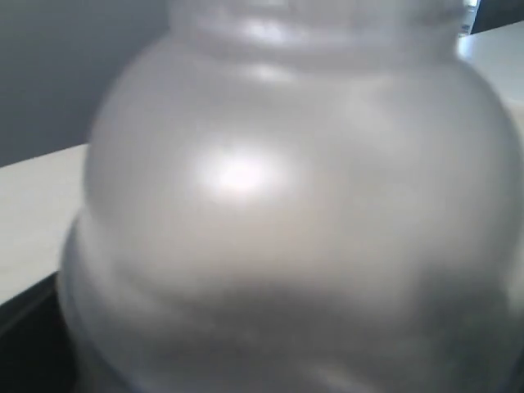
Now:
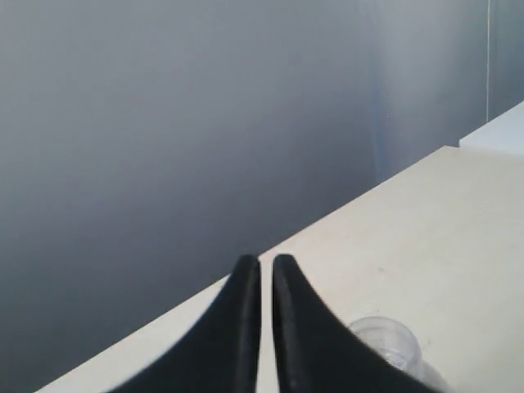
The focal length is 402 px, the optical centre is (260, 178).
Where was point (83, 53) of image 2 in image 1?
out of view
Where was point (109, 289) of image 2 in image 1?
out of view
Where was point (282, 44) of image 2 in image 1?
out of view
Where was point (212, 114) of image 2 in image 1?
out of view
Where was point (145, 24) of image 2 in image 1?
out of view
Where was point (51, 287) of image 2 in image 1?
out of view
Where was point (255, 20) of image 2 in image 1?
out of view
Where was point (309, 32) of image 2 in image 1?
out of view
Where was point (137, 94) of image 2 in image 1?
out of view
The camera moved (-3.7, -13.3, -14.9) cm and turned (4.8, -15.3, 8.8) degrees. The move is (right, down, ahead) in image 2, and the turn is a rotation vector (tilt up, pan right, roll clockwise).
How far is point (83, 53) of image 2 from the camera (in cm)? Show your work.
Match in image 1: out of view, so can't triangulate
Depth by eye ~ 72.4 cm
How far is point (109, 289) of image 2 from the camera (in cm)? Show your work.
Match in image 1: out of view, so can't triangulate
Depth by eye ~ 86.3 cm
